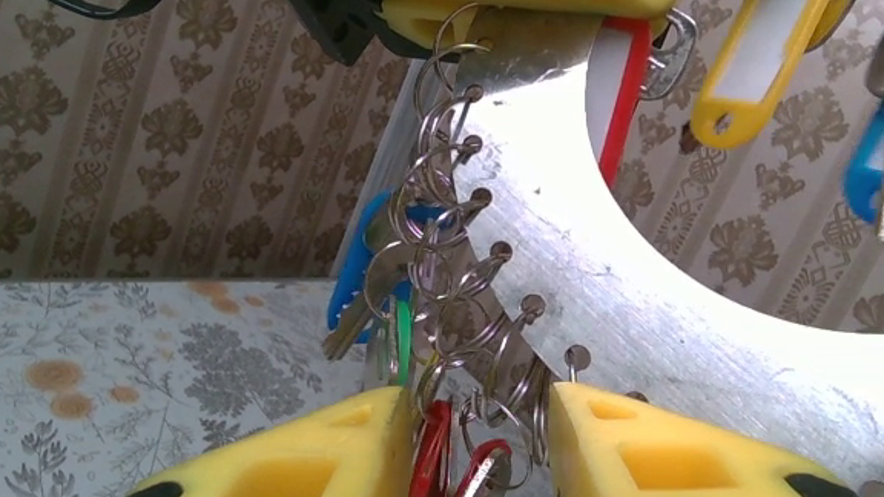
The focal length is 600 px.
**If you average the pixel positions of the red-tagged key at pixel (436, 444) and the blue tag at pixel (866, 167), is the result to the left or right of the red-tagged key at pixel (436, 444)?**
Right

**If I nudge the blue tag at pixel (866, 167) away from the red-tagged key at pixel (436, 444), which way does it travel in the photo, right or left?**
Right

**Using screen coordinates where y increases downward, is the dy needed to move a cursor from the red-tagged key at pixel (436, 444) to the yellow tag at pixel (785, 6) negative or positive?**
Negative

